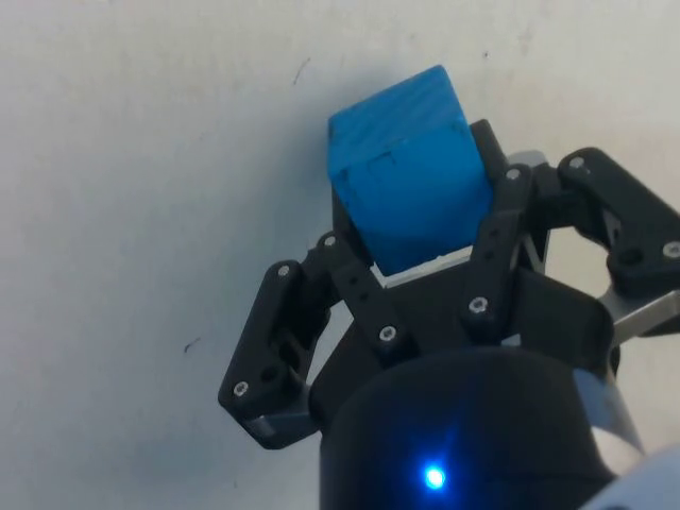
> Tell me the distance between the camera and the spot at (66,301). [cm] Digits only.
35.9
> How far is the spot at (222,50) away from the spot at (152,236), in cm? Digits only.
10.5
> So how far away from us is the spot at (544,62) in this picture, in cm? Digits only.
29.1
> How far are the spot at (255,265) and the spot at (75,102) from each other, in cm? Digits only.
11.6
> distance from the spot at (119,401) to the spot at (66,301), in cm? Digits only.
7.8
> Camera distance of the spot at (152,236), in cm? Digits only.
33.7
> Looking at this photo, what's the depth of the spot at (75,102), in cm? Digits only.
29.7
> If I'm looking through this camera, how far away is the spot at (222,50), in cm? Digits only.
28.5
